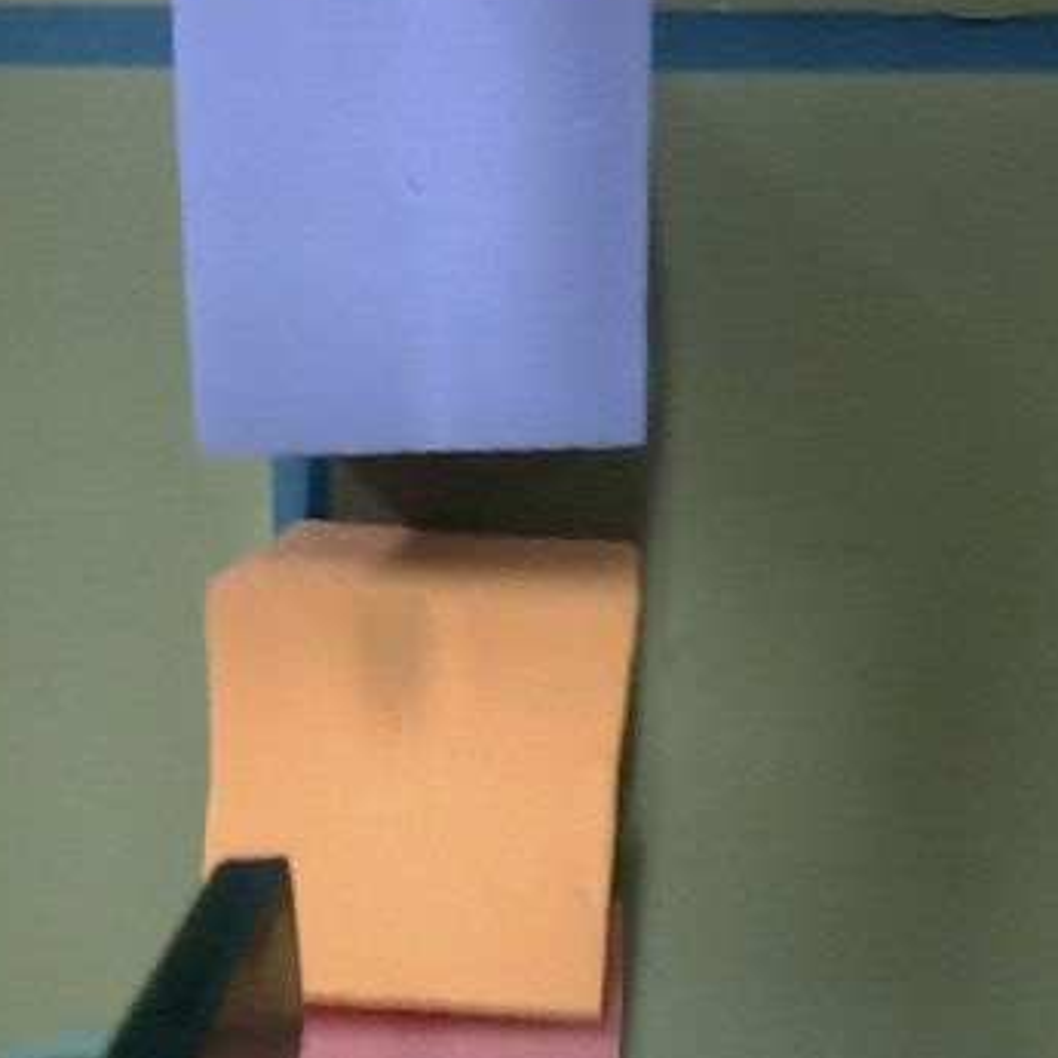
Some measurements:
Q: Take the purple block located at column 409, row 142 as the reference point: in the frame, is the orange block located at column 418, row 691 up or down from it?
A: Down.
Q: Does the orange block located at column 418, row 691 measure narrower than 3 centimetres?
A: Nope.
